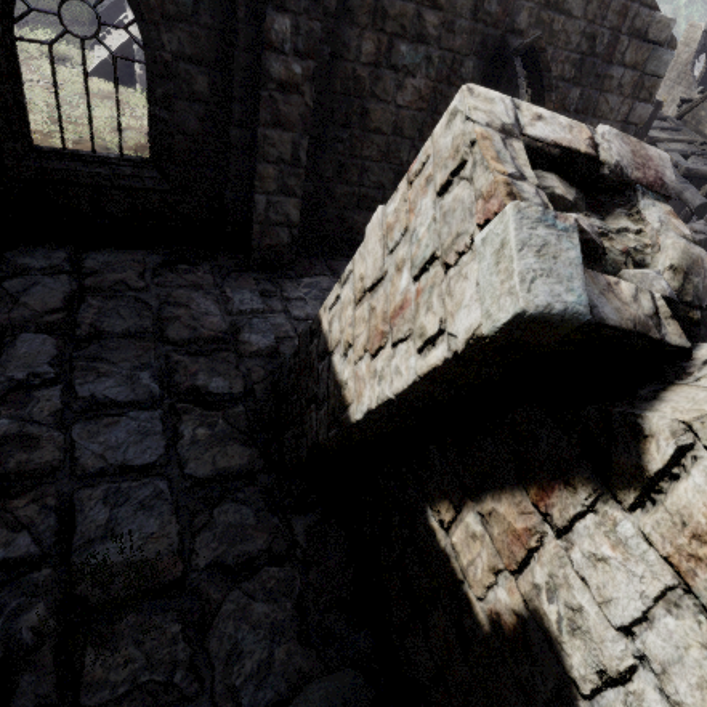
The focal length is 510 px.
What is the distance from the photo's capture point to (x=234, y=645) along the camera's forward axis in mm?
4330

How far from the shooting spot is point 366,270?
11.5 feet

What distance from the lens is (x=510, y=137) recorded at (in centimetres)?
237

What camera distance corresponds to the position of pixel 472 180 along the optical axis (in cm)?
228

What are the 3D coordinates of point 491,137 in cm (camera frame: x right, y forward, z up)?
(63, 230, 98)

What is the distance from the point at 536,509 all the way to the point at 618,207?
167cm

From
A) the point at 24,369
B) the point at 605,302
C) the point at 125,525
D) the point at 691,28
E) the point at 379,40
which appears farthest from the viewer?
the point at 691,28

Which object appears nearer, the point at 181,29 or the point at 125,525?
the point at 125,525

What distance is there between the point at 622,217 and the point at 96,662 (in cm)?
482

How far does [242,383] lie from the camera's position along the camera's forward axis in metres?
6.67

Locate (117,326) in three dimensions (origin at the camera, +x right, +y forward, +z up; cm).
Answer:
(-304, 710, 35)

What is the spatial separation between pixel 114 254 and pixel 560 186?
24.7 feet

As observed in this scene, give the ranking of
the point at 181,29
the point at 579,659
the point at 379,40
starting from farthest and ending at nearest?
the point at 379,40, the point at 181,29, the point at 579,659

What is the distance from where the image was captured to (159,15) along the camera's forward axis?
6987 millimetres

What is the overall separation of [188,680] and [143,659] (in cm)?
39

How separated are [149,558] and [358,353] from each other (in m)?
2.89

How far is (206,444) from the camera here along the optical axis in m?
5.84

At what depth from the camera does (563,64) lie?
906cm

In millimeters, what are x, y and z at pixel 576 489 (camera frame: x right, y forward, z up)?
(1051, 2297, -642)

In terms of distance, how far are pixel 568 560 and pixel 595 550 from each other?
20 cm

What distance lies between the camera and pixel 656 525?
1.91 metres

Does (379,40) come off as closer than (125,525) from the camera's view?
No
